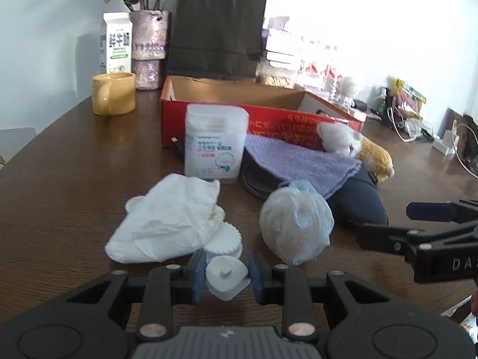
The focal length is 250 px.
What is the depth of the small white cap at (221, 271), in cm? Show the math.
Physical size ≈ 2.5 cm
Edge pixels: (211, 259), (239, 292)
Size in pixels = √((239 - 211)² + (292 - 259)²) = 43 px
Depth = focal length × physical size / size in pixels = 250 × 2.5 / 43 = 14.5 cm
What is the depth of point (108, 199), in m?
0.245
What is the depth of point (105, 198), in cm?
24.7
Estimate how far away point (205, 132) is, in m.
0.252
